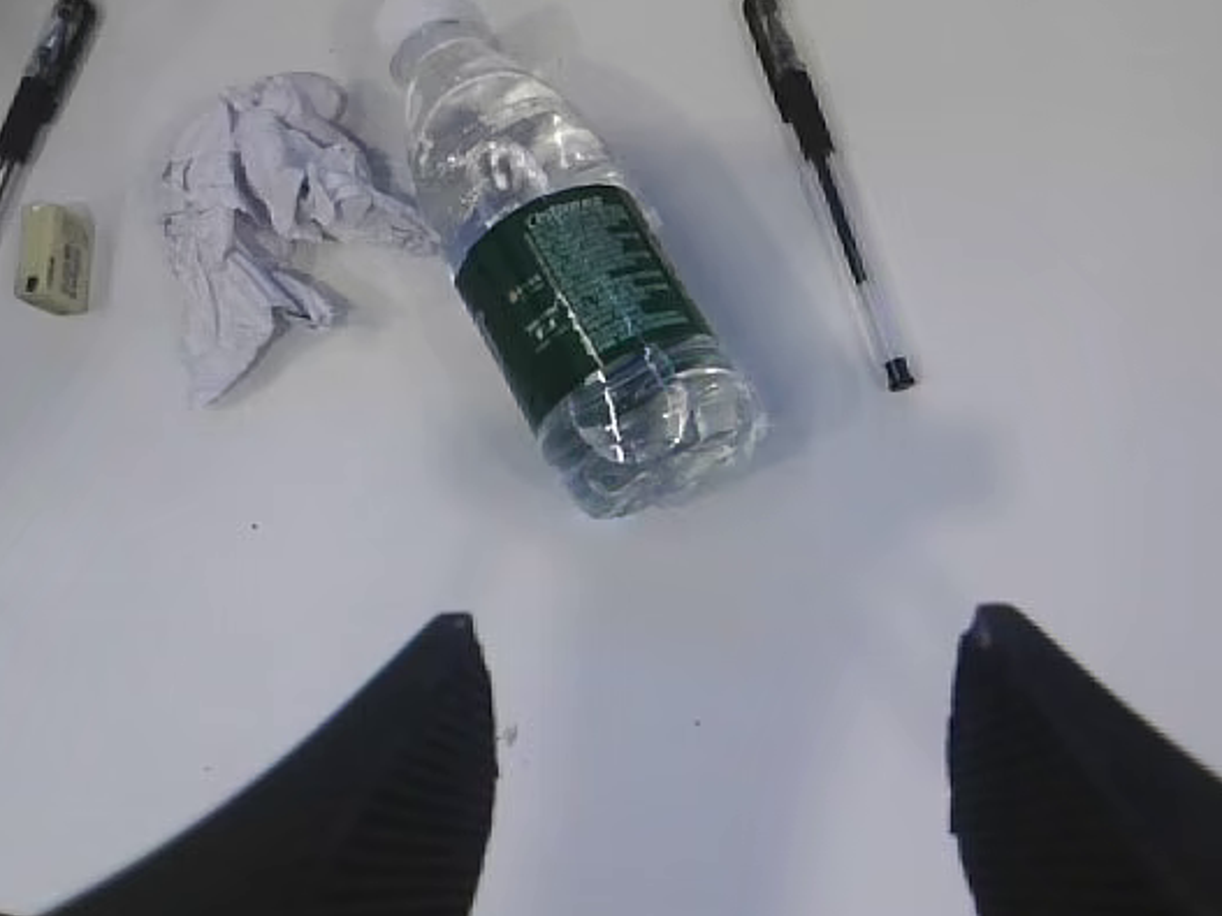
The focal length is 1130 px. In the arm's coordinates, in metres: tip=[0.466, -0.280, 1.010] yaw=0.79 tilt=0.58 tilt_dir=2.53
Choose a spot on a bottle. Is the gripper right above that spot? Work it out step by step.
Bottle: pixel (569, 265)
Spot straight below the gripper: (780, 596)
Error right in the picture ~ -0.055 m
Error up in the picture ~ 0.091 m
Picture right, in the arm's axes = (cos(yaw), sin(yaw)) = (cos(0.79), sin(0.79)) = (0.704, 0.710)
Picture up, in the arm's axes = (-sin(yaw), cos(yaw)) = (-0.710, 0.704)
Move = error right * picture right + error up * picture up = -0.055 * (0.704, 0.710) + 0.091 * (-0.710, 0.704) = (-0.103, 0.025) m
New position = tip + move = (0.466, -0.280) + (-0.103, 0.025) = (0.363, -0.255) m
Distance to move = sqrt((-0.103)**2 + 0.025**2) = 0.106 m
Lined up (within 0.02 m)? 0.106 >= 0.02, so no
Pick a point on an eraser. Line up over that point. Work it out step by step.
Eraser: pixel (52, 253)
Spot straight below the gripper: (780, 596)
Error right in the picture ~ -0.236 m
Error up in the picture ~ 0.112 m
Picture right, in the arm's axes = (cos(yaw), sin(yaw)) = (cos(0.79), sin(0.79)) = (0.704, 0.710)
Picture up, in the arm's axes = (-sin(yaw), cos(yaw)) = (-0.710, 0.704)
Move = error right * picture right + error up * picture up = -0.236 * (0.704, 0.710) + 0.112 * (-0.710, 0.704) = (-0.246, -0.089) m
New position = tip + move = (0.466, -0.280) + (-0.246, -0.089) = (0.220, -0.369) m
Distance to move = sqrt((-0.246)**2 + (-0.089)**2) = 0.262 m
Lined up before the move (within 0.02 m)? 0.262 >= 0.02, so no
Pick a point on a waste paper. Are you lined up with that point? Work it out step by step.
Waste paper: pixel (258, 228)
Spot straight below the gripper: (780, 596)
Error right in the picture ~ -0.166 m
Error up in the picture ~ 0.117 m
Picture right, in the arm's axes = (cos(yaw), sin(yaw)) = (cos(0.79), sin(0.79)) = (0.704, 0.710)
Picture up, in the arm's axes = (-sin(yaw), cos(yaw)) = (-0.710, 0.704)
Move = error right * picture right + error up * picture up = -0.166 * (0.704, 0.710) + 0.117 * (-0.710, 0.704) = (-0.200, -0.035) m
New position = tip + move = (0.466, -0.280) + (-0.200, -0.035) = (0.266, -0.315) m
Distance to move = sqrt((-0.200)**2 + (-0.035)**2) = 0.203 m
Lined up (within 0.02 m)? 0.203 >= 0.02, so no
